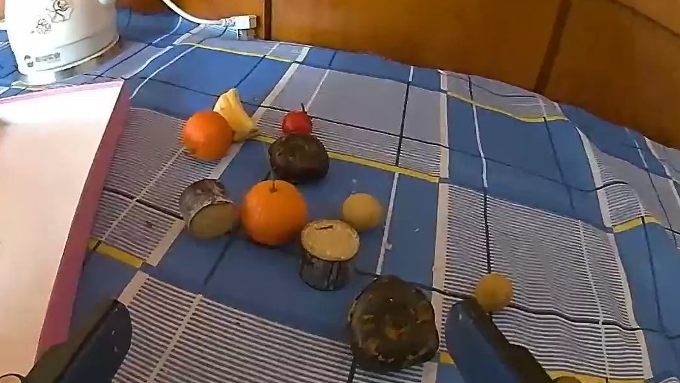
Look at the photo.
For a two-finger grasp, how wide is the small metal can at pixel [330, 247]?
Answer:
Approximately 3.0 cm
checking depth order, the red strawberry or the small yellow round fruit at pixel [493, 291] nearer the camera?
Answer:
The small yellow round fruit
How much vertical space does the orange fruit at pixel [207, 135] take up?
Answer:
Approximately 3.2 cm
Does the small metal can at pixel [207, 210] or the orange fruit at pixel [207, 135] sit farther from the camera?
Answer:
The orange fruit
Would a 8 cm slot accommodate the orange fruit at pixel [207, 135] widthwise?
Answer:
Yep
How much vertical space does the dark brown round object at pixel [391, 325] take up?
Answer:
Approximately 2.7 cm
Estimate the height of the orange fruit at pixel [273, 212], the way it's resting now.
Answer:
Approximately 3.1 cm
